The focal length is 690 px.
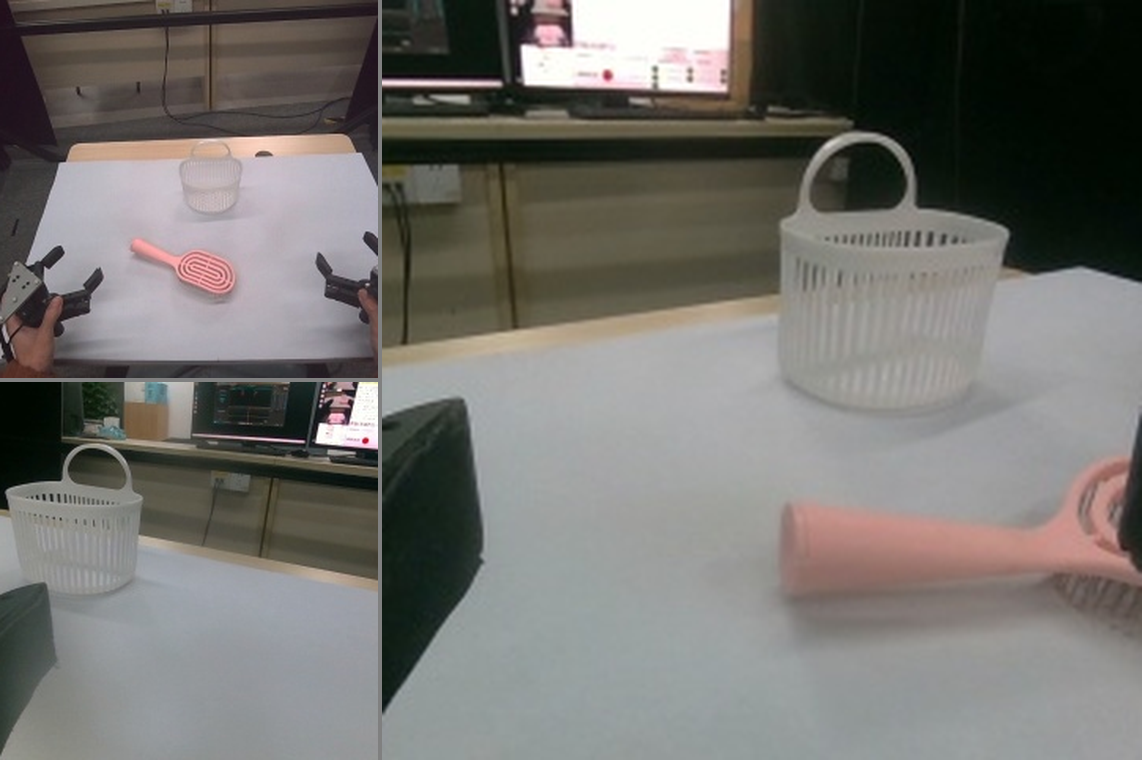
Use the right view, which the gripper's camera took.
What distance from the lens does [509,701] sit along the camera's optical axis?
195 millimetres

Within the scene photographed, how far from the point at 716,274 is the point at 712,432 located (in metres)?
1.432

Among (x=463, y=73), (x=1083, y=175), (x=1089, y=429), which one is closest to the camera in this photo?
(x=1089, y=429)

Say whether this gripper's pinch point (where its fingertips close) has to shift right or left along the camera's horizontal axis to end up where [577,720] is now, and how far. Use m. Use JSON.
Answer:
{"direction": "left", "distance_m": 0.058}

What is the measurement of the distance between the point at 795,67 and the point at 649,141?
26.70 inches

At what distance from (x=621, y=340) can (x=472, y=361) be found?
97 mm

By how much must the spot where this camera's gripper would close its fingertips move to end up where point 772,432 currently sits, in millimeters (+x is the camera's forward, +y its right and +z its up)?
(243, 0, -21)

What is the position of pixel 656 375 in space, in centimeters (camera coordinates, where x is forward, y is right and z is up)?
(41.3, -6.5, 0.3)

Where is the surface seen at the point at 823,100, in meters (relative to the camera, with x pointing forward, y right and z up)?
(1.912, 0.169, 0.780)

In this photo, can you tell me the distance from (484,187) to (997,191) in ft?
3.428

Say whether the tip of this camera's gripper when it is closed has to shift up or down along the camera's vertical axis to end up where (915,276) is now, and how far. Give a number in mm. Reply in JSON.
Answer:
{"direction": "up", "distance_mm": 58}

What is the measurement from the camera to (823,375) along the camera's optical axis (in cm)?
38.3

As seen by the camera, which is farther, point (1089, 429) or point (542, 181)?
point (542, 181)

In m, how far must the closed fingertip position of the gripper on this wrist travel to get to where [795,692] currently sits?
0.130

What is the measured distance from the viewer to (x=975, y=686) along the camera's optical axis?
0.708 feet

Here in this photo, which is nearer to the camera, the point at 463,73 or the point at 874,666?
the point at 874,666

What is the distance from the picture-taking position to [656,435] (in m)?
0.345

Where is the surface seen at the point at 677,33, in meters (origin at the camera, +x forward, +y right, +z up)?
(1.744, -0.218, 0.892)

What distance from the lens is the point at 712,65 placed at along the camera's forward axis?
71.46 inches

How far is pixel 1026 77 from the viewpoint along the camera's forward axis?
134.1cm

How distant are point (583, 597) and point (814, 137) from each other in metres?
1.675

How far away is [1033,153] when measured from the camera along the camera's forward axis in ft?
4.424

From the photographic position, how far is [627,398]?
0.383 meters

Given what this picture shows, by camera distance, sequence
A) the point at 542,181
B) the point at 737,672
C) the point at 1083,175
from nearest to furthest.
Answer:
the point at 737,672 → the point at 1083,175 → the point at 542,181

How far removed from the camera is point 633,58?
1710 mm

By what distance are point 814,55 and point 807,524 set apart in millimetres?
1938

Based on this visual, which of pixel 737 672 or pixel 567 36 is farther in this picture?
pixel 567 36
